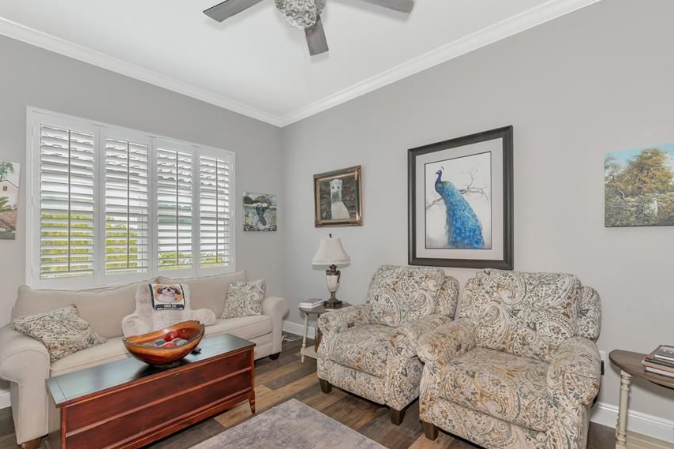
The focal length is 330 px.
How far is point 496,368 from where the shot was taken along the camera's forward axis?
1.88m

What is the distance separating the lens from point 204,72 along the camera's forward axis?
339cm

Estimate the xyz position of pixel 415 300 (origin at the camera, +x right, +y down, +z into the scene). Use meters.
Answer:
(0.68, 0.65, 2.78)

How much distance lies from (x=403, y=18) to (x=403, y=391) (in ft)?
9.09

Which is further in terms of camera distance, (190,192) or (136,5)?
(190,192)

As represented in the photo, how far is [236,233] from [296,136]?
1.55 m

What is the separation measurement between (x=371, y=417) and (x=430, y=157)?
2256 millimetres

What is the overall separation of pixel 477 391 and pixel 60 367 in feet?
8.71

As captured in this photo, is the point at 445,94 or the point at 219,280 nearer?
the point at 445,94

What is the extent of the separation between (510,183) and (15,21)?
4.11m

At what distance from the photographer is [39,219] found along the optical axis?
279cm

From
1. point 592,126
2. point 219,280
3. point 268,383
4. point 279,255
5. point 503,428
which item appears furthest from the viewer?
point 279,255

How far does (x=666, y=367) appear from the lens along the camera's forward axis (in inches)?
63.0

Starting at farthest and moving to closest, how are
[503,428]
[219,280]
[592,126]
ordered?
[219,280], [592,126], [503,428]

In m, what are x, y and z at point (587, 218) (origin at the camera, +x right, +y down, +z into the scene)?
(1.77, -0.04, 2.24)

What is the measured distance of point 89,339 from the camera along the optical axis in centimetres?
255

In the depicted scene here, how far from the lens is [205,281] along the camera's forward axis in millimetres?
3522

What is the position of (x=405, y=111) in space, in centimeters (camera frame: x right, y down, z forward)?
(71, -115, 331)

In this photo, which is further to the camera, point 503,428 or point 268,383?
point 268,383

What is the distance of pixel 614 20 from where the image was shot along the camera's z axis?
7.05 ft

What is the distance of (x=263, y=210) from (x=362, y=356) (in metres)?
2.62

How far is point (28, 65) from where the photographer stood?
2.79 metres

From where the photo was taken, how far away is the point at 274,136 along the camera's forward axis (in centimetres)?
461
